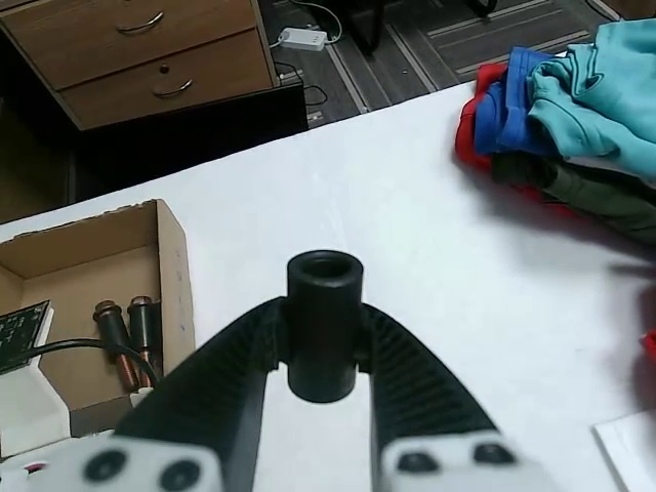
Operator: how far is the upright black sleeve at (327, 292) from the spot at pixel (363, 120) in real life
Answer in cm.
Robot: 35.9 cm
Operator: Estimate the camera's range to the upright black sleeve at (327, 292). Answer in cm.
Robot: 12.9 cm
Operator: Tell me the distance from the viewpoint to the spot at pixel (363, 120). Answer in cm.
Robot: 45.9 cm
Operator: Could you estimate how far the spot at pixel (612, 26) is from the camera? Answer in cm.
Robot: 40.8 cm
